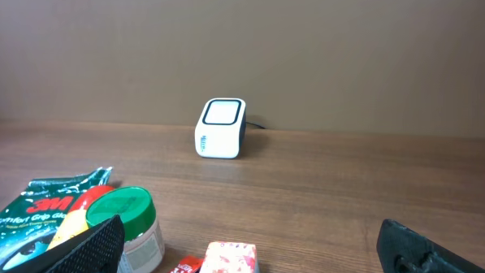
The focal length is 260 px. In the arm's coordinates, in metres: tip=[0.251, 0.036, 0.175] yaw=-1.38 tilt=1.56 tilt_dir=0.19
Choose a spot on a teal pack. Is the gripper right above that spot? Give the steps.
Teal pack: pixel (27, 223)
Going straight down, the gripper lands: below the image
Offset right in the image ≈ -0.310 m
Offset up in the image ≈ 0.196 m
Image right, in the arm's axes = (cos(yaw), sin(yaw)) = (cos(-1.38), sin(-1.38)) = (0.190, -0.982)
Image up, in the arm's axes = (-sin(yaw), cos(yaw)) = (0.982, 0.190)
Move = offset right × image right + offset up × image up = -0.310 × (0.190, -0.982) + 0.196 × (0.982, 0.190) = (0.134, 0.342) m
New position = tip + move = (0.251, 0.036) + (0.134, 0.342) = (0.385, 0.378) m
Distance to move = √(0.134² + 0.342²) = 0.367 m
Lined up (within 0.02 m)? 0.367 ≥ 0.02, so no
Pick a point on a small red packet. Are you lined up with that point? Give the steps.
Small red packet: pixel (189, 265)
Going straight down, the gripper lands: below the image
Offset right in the image ≈ -0.074 m
Offset up in the image ≈ 0.128 m
Image right, in the arm's axes = (cos(yaw), sin(yaw)) = (cos(-1.38), sin(-1.38)) = (0.190, -0.982)
Image up, in the arm's axes = (-sin(yaw), cos(yaw)) = (0.982, 0.190)
Move = offset right × image right + offset up × image up = -0.074 × (0.190, -0.982) + 0.128 × (0.982, 0.190) = (0.112, 0.097) m
New position = tip + move = (0.251, 0.036) + (0.112, 0.097) = (0.363, 0.133) m
Distance to move = √(0.112² + 0.097²) = 0.148 m
Lined up (within 0.02 m)? 0.148 ≥ 0.02, so no
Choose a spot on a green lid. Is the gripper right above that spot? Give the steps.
Green lid: pixel (126, 201)
Going straight down, the gripper lands: below the image
Offset right in the image ≈ -0.138 m
Offset up in the image ≈ 0.152 m
Image right, in the arm's axes = (cos(yaw), sin(yaw)) = (cos(-1.38), sin(-1.38)) = (0.190, -0.982)
Image up, in the arm's axes = (-sin(yaw), cos(yaw)) = (0.982, 0.190)
Move = offset right × image right + offset up × image up = -0.138 × (0.190, -0.982) + 0.152 × (0.982, 0.190) = (0.123, 0.164) m
New position = tip + move = (0.251, 0.036) + (0.123, 0.164) = (0.374, 0.200) m
Distance to move = √(0.123² + 0.164²) = 0.205 m
Lined up (within 0.02 m)? 0.205 ≥ 0.02, so no
